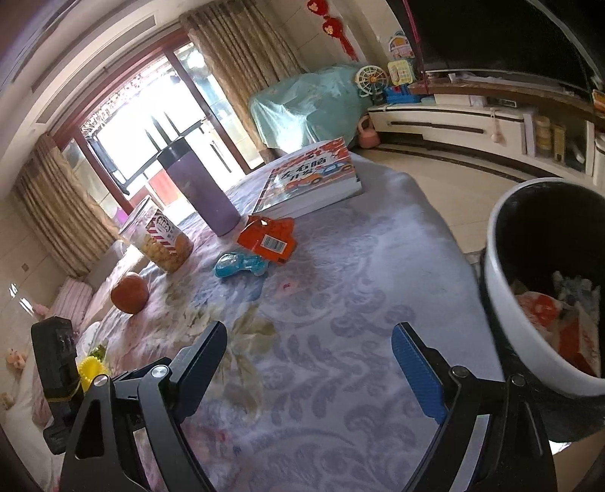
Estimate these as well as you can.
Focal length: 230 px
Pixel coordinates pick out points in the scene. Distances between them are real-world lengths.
The point at (211, 275) lies at a distance from the point at (444, 301) of about 288 millimetres.
A straight line from the point at (360, 366) to the point at (397, 227) would be 127 millimetres long.
The camera is separated from the point at (418, 89) by 930 millimetres.
Measured point to point, the point at (252, 291) and the point at (418, 89) are 1375 millimetres apart.
